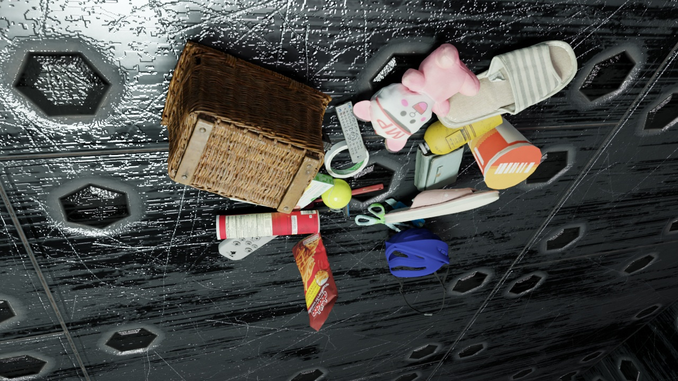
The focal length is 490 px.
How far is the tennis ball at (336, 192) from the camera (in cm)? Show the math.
Opposite edges: (347, 182), (328, 207)
Physical span parallel to the image plane ≈ 6.6 cm
Span in pixels = √((347 - 328)² + (207 - 182)²) = 31 px
Depth = focal length × physical span / span in pixels = 490 × 6.6 / 31 = 104.3 cm
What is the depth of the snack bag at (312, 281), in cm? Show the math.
Opposite edges: (306, 237), (325, 320)
Physical span parallel to the image plane ≈ 20.1 cm
Span in pixels = √((325 - 306)² + (320 - 237)²) = 85 px
Depth = focal length × physical span / span in pixels = 490 × 20.1 / 85 = 115.9 cm
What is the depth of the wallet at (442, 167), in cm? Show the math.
Opposite edges: (415, 160), (461, 160)
Physical span parallel to the image plane ≈ 10.4 cm
Span in pixels = 461 - 415 = 46 px
Depth = focal length × physical span / span in pixels = 490 × 10.4 / 46 = 110.8 cm
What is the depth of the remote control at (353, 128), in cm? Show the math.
Opposite edges: (342, 104), (360, 161)
Physical span parallel to the image plane ≈ 11.7 cm
Span in pixels = √((360 - 342)² + (161 - 104)²) = 60 px
Depth = focal length × physical span / span in pixels = 490 × 11.7 / 60 = 95.5 cm
